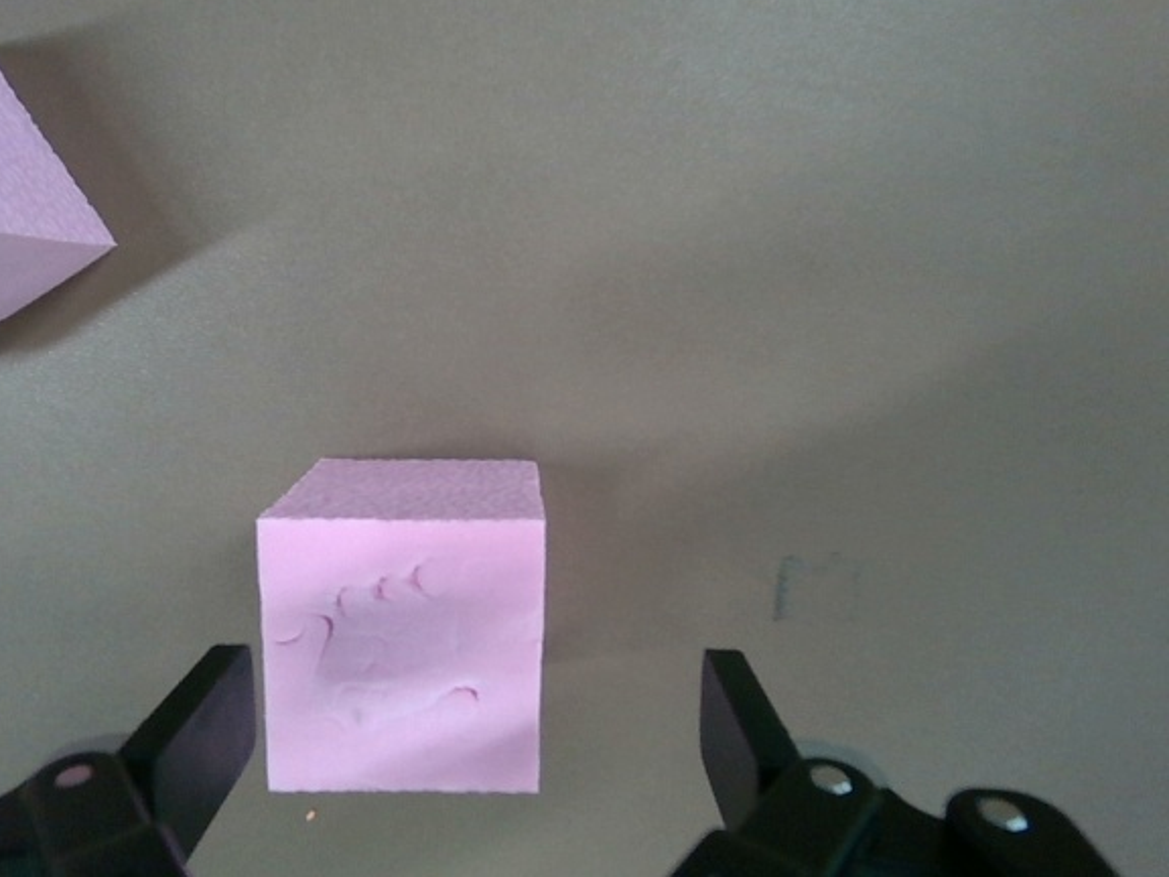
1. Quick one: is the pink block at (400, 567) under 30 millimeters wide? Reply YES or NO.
NO
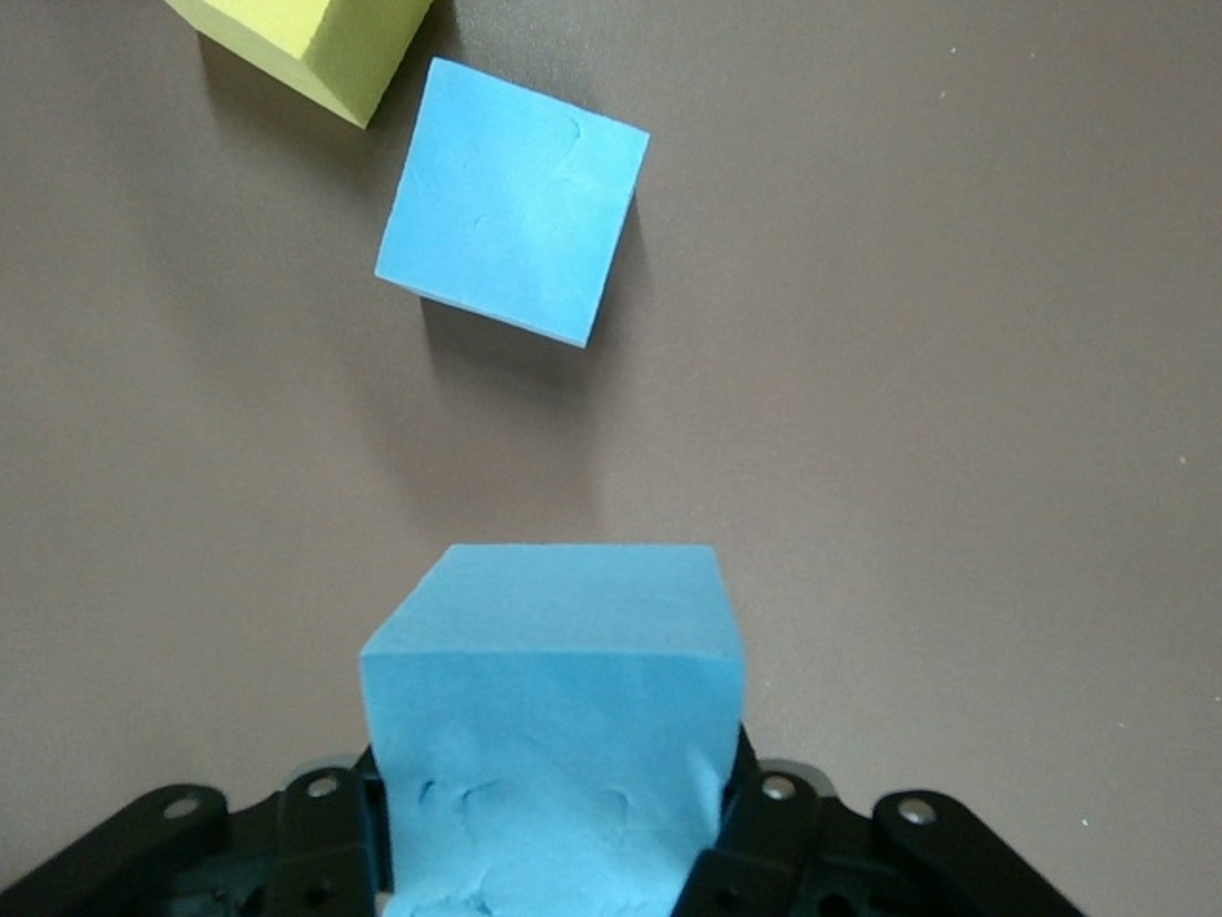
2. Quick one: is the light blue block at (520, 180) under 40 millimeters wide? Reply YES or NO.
NO
